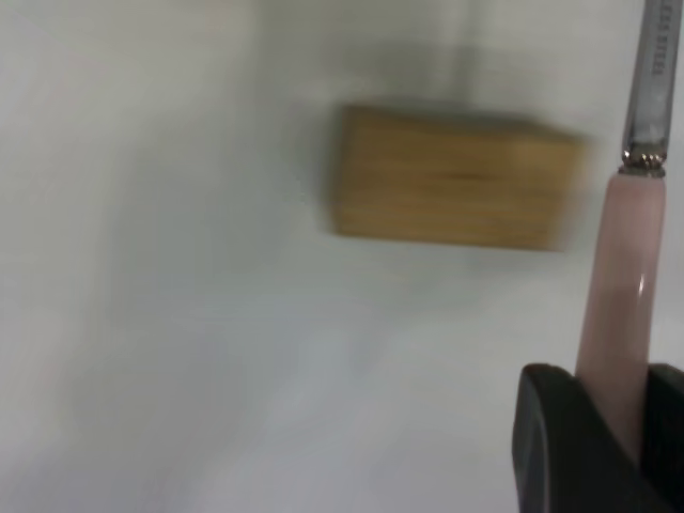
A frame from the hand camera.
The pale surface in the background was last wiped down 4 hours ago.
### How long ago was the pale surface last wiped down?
It was last wiped down 4 hours ago.

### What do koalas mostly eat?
Koalas mostly eat eucalyptus leaves.

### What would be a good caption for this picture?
A pink-handled utensil held above a pale surface with a blurry wooden block on it.

### Please compare pixel <278, 211> and pixel <562, 183> and say which is nearer to the camera. Use a full sentence.
In this photo, of pixel <278, 211> and pixel <562, 183>, the one closer to the camera is pixel <562, 183>.

### What depth does the camera see the point seen at <620, 289> at? Use a full sentence.
The camera is separated from the point seen at <620, 289> by 11.2 cm.

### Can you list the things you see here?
There is a brown wooden block, a utensil with a pink handle and metal neck, black gripper fingers and a pale surface.

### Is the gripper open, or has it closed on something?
It is closed around a pink handle.

